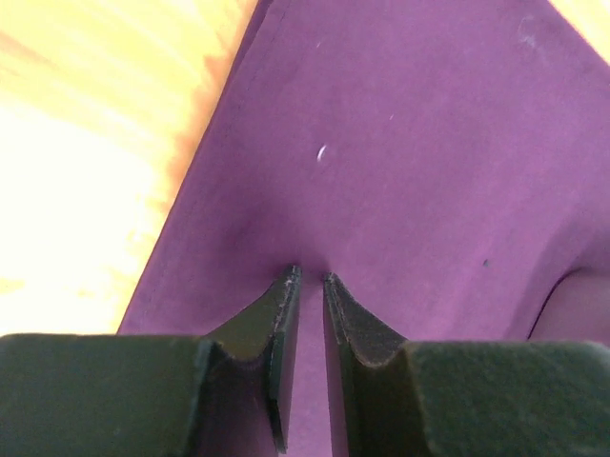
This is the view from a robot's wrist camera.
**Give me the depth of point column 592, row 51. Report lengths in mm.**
Roughly 170 mm.

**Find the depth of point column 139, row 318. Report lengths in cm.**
That's 13.4 cm.

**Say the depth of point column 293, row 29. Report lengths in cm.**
That's 12.6 cm.

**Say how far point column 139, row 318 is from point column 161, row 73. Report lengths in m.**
My estimate is 0.085 m.

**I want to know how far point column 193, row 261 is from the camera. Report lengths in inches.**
5.3 in or so.

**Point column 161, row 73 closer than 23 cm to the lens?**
yes

